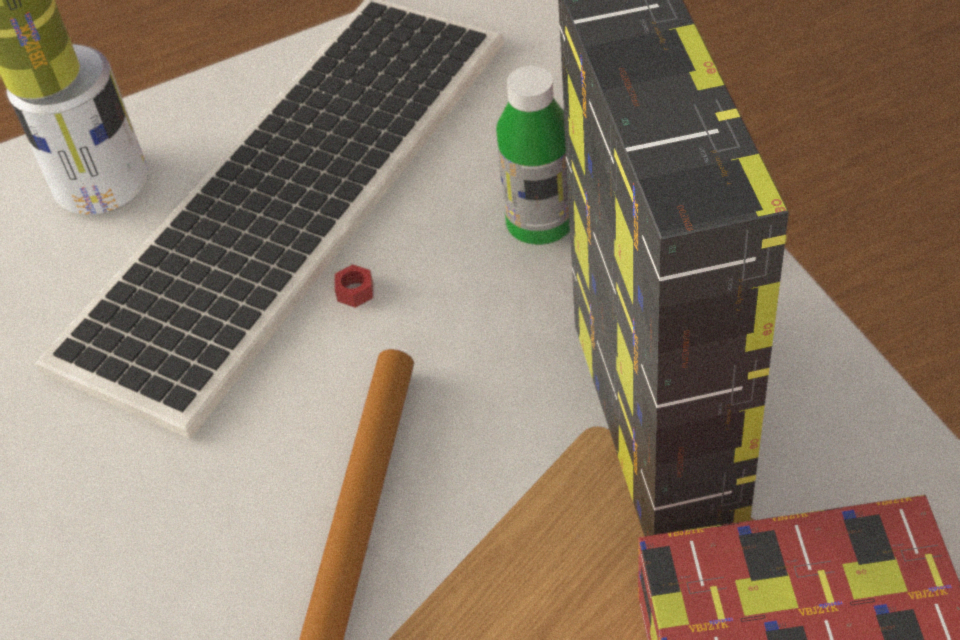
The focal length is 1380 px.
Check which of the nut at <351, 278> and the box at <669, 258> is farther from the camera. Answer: the nut
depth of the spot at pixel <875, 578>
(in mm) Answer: 721 mm
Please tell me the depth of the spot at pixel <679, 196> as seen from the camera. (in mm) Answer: 613 mm
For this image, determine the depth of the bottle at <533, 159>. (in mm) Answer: 921 mm
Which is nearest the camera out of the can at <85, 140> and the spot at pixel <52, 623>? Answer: the spot at pixel <52, 623>
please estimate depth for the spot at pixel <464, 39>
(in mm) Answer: 1113 mm
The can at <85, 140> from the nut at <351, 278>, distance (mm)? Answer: 216 mm
